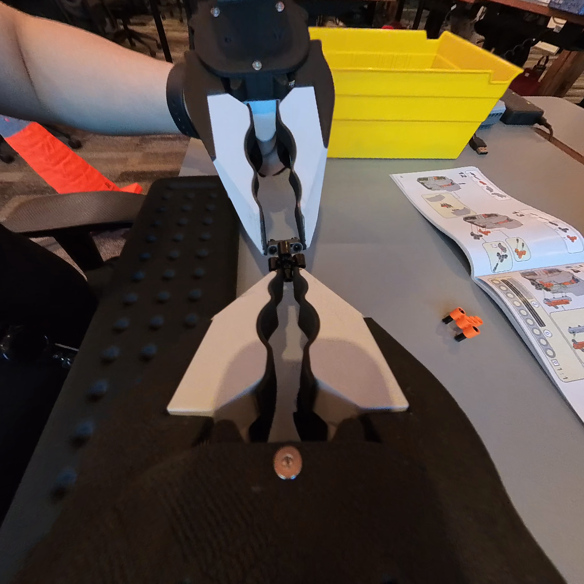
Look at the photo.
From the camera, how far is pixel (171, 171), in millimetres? Approximately 1598 mm.
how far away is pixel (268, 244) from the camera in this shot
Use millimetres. It's roughly 160 mm from the lens.
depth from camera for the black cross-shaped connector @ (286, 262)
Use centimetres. Somewhere near 15.3 cm.
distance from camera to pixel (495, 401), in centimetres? Pixel (495, 401) sits about 16.6 cm away.
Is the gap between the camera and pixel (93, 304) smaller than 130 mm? Nope.
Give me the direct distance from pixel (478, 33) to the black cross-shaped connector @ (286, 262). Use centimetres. Roughly 355.6 cm in a straight line.
